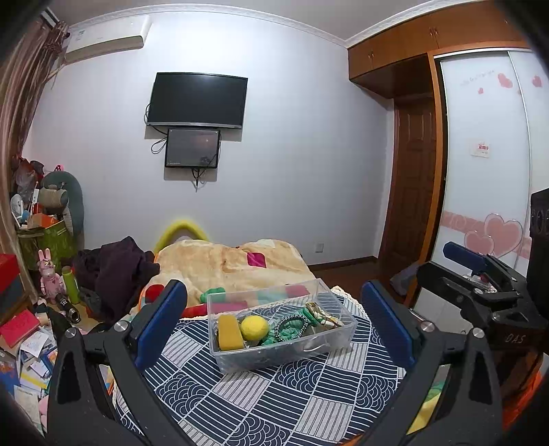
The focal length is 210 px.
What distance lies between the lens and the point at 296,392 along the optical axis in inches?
9.94

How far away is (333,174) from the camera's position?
190.4cm

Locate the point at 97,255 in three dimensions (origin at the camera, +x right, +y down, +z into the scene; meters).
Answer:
(-0.754, 0.142, 0.654)

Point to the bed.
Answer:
(240, 395)

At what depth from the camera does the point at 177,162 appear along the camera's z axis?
132.4 cm

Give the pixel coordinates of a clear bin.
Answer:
[338,338]

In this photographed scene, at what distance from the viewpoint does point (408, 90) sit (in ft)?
5.109

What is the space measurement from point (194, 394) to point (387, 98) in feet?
9.378

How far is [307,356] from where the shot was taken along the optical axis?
0.319 meters

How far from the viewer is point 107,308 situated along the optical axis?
20.87 inches

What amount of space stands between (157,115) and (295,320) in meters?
1.523

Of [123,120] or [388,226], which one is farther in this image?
[388,226]

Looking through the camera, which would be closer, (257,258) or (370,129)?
(257,258)

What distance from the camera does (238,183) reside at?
5.253ft

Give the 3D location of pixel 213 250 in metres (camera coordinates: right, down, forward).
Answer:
(-0.265, 0.126, 0.889)

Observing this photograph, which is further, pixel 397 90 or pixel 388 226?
pixel 388 226

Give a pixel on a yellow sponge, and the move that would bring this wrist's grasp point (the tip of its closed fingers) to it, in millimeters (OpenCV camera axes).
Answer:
(229, 332), offset (-71, 137, 161)

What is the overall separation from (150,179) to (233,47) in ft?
4.165

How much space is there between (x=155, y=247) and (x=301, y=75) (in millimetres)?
1913

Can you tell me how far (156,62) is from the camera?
109.4 centimetres
